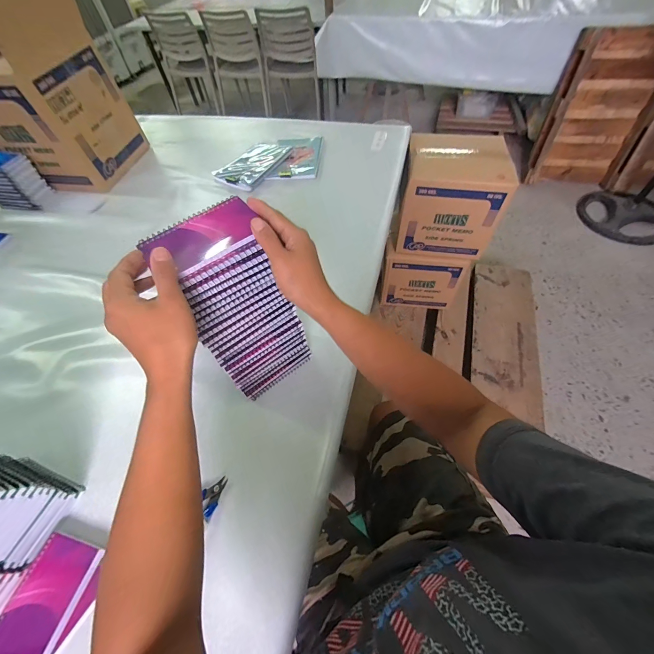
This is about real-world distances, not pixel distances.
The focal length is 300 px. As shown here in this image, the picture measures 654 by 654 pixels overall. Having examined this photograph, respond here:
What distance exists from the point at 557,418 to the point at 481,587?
124.8cm

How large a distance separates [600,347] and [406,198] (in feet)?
3.75

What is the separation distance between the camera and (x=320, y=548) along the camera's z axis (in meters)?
0.48

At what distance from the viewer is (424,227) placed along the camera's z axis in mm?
1008

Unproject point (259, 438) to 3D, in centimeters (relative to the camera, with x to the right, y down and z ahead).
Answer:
(-10.9, 17.9, 47.9)

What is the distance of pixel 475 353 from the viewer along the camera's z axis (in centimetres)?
120.5

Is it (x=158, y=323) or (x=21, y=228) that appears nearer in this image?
(x=158, y=323)

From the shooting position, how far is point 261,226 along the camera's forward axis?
1.024 ft

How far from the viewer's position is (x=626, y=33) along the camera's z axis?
4.993ft

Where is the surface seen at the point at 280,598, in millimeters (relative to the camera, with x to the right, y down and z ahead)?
(-57, 336, 369)

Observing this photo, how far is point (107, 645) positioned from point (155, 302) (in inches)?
9.84

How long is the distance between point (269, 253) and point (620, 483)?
1.092ft

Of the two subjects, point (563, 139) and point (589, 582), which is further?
point (563, 139)

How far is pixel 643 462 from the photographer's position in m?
1.07

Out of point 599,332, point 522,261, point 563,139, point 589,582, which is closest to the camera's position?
point 589,582

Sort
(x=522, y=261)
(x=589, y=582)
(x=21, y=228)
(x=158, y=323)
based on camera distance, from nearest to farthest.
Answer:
(x=589, y=582), (x=158, y=323), (x=21, y=228), (x=522, y=261)

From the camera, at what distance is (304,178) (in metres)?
0.84

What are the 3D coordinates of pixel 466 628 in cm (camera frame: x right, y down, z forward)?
(9.8, 21.2, 21.0)

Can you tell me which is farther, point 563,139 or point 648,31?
point 563,139

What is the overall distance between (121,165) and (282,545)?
43.98 inches

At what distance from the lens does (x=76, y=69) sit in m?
0.77

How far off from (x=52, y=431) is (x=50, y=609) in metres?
0.26

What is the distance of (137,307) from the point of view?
0.26 metres
